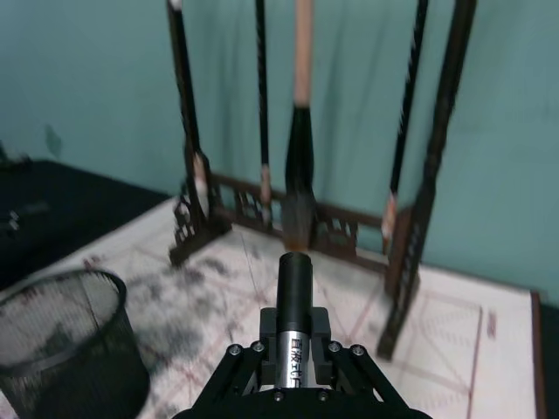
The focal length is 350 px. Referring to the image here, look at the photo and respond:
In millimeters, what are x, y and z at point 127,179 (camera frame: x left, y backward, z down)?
(282, -647, -57)

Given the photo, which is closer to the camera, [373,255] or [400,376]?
[400,376]

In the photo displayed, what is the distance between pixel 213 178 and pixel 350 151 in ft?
0.531

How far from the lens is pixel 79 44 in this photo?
21.25 inches

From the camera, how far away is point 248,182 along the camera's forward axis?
364 millimetres

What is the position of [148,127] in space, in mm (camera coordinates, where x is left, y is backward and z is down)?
(208, -553, -134)

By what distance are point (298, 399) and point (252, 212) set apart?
0.918 feet

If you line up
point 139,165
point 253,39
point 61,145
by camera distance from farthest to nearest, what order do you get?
point 61,145 > point 139,165 > point 253,39

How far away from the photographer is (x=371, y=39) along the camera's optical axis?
1.101ft

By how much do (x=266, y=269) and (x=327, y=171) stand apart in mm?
157

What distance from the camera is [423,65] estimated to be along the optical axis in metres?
0.325

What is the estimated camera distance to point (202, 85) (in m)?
0.463

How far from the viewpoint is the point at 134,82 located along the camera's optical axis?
52.3 centimetres

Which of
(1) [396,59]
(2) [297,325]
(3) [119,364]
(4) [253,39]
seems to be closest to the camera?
(2) [297,325]

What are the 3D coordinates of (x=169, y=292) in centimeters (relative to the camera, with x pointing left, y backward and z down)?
(10.1, -32.2, 7.8)

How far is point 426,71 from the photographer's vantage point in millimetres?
325

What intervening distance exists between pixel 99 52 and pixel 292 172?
0.426 meters

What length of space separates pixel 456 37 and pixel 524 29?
0.425 ft

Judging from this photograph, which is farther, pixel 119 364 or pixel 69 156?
pixel 69 156

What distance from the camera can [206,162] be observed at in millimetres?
376

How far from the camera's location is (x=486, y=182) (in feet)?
1.132

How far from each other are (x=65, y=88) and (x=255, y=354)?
661 mm

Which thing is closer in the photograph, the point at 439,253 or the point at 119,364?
the point at 119,364
